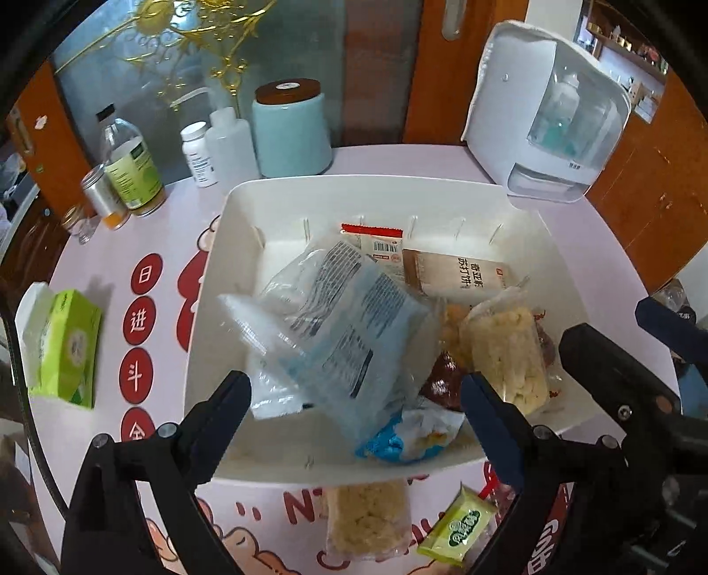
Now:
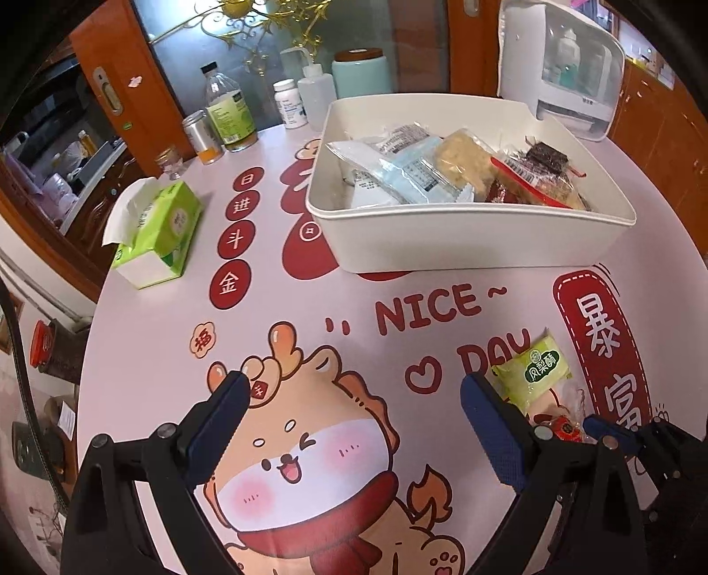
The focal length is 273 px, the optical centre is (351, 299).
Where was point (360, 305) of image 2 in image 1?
[268, 495]
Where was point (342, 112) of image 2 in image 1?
[244, 203]
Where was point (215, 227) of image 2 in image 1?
[115, 349]
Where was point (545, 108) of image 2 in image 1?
[521, 172]
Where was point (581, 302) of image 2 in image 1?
hidden
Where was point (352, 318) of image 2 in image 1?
[261, 506]
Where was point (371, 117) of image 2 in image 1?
[286, 206]
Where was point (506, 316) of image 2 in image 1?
[423, 503]
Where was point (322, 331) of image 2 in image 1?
[235, 513]
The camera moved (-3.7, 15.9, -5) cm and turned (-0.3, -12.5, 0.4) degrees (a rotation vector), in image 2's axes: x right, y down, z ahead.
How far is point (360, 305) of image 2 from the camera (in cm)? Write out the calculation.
Same point in image 1: (268, 495)
Lens distortion: too large to triangulate
Depth ~ 24.2 cm
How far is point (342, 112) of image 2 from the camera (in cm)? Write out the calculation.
Same point in image 1: (244, 203)
Lens distortion: too large to triangulate
Depth ~ 30.9 cm
